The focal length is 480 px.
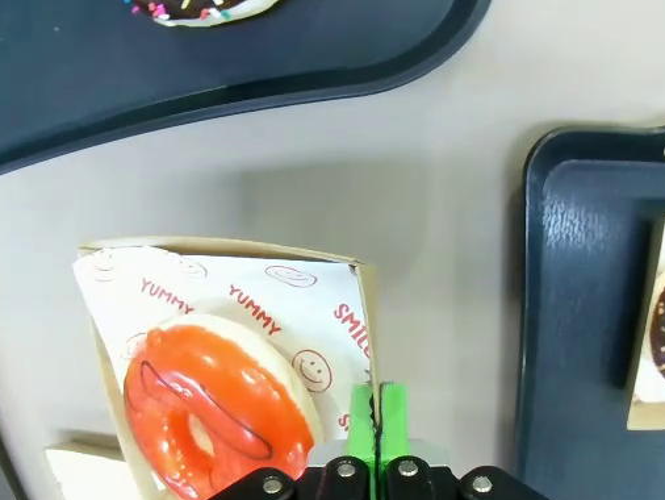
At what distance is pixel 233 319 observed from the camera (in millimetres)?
148

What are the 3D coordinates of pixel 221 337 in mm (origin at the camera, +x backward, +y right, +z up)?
(-141, -34, -26)

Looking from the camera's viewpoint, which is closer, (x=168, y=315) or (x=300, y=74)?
(x=168, y=315)

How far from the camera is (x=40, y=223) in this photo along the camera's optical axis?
1.062 feet

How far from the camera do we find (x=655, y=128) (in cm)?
23.1

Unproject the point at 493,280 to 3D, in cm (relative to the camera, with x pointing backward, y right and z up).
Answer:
(-27.7, 9.7, -1.8)

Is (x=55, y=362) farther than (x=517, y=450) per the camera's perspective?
Yes

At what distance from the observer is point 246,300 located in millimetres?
146

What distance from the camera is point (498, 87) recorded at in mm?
254

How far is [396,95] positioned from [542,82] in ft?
0.283

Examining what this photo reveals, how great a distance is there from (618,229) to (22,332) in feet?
1.521

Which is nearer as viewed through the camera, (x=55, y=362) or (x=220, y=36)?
(x=220, y=36)

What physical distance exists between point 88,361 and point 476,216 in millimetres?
308

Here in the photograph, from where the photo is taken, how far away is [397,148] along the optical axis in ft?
0.902

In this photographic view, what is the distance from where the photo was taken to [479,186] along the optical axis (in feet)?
0.879

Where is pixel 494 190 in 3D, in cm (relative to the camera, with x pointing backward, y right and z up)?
(-26.6, 9.4, 3.6)

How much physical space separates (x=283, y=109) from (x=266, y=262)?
0.530 feet

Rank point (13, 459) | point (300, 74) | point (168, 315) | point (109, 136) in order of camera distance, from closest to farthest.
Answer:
point (168, 315) < point (300, 74) < point (109, 136) < point (13, 459)

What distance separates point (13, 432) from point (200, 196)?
0.326 metres

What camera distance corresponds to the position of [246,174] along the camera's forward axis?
29.2cm

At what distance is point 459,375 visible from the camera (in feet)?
0.967

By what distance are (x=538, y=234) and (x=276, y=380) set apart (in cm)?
19.6

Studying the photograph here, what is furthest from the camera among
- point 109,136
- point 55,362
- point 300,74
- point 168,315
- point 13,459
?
point 13,459
